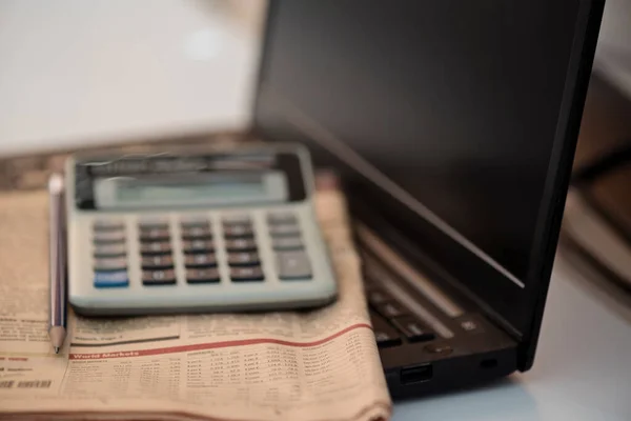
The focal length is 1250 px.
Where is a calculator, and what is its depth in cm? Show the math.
Position in the image: (196, 232)
Edges: (67, 232), (322, 234)
Size in the image = √((322 - 67)² + (234 - 232)²) = 255 px
Actual size ≈ 10.3 cm
Distance from the camera = focal length · actual size / size in the image = 1250 · 10.3 / 255 = 50.5 cm
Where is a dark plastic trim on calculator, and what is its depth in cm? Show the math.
Position in the image: (176, 166)
Edges: (75, 175), (300, 166)
Size in the image = √((300 - 75)² + (175 - 166)²) = 225 px
Actual size ≈ 9.6 cm
Distance from the camera = focal length · actual size / size in the image = 1250 · 9.6 / 225 = 53.3 cm
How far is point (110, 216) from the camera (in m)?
0.509
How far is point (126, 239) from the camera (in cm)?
49.9
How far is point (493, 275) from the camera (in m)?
0.476
